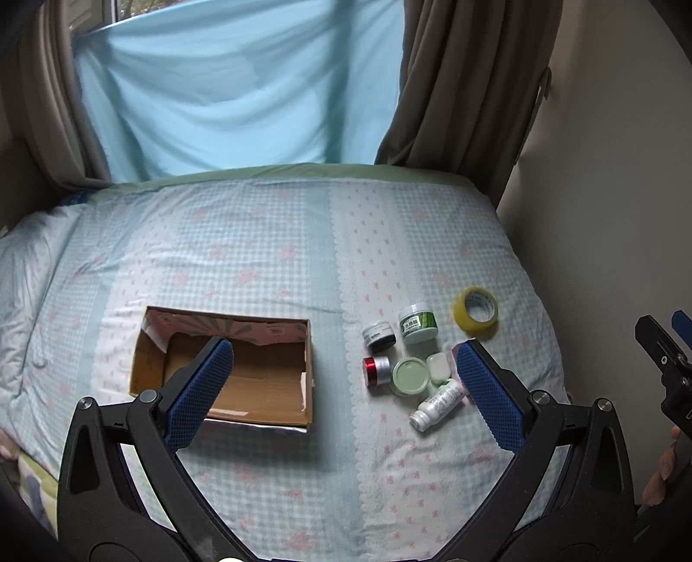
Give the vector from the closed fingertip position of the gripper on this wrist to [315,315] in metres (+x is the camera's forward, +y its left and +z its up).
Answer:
(0.390, 0.059, -0.064)

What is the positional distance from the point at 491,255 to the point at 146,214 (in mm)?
1001

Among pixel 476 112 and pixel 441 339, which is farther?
pixel 476 112

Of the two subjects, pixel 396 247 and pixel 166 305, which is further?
pixel 396 247

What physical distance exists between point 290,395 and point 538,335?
56.8 cm

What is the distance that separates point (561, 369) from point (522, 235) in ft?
1.658

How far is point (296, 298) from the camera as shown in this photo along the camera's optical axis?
536mm

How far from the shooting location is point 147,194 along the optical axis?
686 millimetres

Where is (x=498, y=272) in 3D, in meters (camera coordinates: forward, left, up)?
(0.609, -0.390, -0.017)

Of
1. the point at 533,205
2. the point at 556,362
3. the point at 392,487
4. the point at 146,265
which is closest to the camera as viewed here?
the point at 392,487

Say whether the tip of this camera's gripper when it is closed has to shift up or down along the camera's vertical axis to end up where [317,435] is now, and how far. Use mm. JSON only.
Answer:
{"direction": "down", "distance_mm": 255}

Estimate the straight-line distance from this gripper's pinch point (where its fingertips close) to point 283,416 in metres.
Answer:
0.306

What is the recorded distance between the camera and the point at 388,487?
0.330m

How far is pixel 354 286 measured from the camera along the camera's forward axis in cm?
56.3

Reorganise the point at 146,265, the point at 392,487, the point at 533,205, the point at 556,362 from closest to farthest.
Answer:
the point at 392,487, the point at 556,362, the point at 146,265, the point at 533,205

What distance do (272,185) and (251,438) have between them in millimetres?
641

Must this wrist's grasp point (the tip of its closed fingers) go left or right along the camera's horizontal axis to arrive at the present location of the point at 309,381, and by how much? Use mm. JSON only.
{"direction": "left", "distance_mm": 52}

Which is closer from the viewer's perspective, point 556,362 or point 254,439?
point 254,439

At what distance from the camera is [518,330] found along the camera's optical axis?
1.675ft

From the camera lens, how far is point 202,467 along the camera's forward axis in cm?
31.9

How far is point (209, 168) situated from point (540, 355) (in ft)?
4.215

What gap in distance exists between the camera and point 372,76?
2.479 feet

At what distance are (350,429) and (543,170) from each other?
2.957 feet

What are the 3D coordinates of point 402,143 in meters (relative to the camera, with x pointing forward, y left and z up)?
(0.805, -0.186, 0.401)

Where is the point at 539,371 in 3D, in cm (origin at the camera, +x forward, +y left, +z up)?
(44.9, -43.6, -23.8)

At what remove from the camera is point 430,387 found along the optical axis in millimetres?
449

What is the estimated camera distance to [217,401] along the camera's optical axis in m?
0.399
